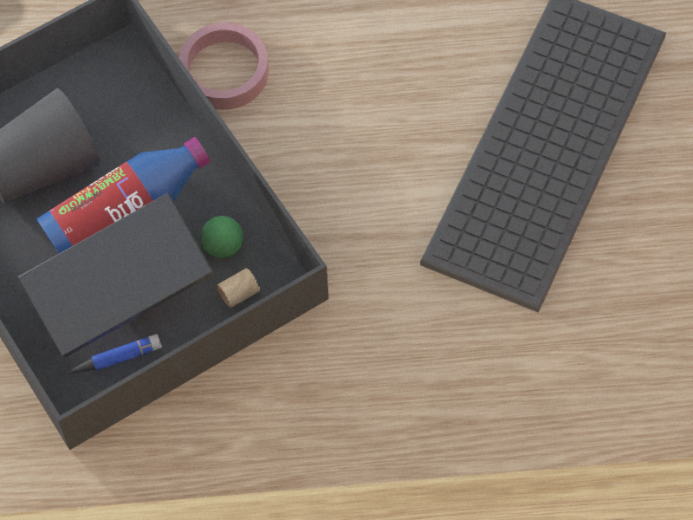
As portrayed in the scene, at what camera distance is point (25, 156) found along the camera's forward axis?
202.5 centimetres

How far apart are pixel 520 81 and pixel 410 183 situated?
0.165m

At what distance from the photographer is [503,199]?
2.062 m

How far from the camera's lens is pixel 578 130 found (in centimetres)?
209.7

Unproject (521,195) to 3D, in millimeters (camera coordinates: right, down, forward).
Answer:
(180, -66, 2067)

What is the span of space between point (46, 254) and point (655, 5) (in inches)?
27.89

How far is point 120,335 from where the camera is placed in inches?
79.42

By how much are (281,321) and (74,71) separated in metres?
0.377

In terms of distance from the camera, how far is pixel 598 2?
218.8 cm

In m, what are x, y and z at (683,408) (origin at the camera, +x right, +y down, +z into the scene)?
(0.331, 0.146, 1.973)

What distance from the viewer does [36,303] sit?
6.347 feet

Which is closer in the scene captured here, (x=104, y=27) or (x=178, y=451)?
(x=178, y=451)

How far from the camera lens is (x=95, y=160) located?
2057 millimetres

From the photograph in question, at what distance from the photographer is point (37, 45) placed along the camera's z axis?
2117mm

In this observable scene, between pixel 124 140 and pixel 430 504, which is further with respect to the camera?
pixel 124 140

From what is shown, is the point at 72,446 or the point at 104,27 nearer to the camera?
the point at 72,446

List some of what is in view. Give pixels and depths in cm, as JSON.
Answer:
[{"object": "box", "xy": [116, 275], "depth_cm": 193.5}, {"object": "keyboard", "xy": [543, 152], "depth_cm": 208.6}]

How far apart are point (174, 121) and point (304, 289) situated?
26.8 cm
